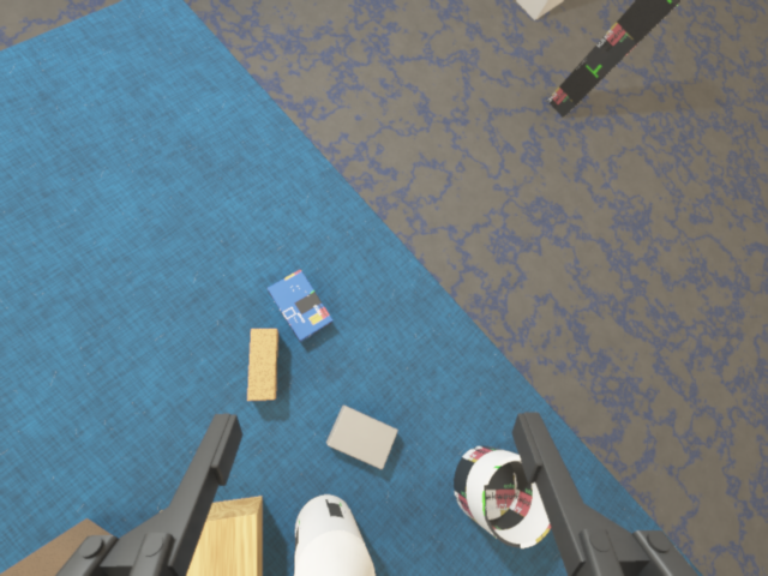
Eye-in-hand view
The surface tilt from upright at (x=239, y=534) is 90°.
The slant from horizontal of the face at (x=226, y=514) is 89°.
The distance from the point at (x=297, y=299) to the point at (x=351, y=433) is 162 mm.
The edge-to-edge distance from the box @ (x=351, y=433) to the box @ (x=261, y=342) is 73 mm.
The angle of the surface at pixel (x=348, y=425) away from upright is 90°.
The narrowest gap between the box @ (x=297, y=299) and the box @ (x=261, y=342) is 15 mm.
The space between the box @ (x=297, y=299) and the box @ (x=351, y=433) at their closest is 88 mm.
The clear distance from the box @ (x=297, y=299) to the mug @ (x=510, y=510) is 226 mm.
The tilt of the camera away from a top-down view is 19°.
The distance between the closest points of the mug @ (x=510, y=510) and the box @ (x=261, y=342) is 228 mm.
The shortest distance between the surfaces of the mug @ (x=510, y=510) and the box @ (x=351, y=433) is 90 mm.
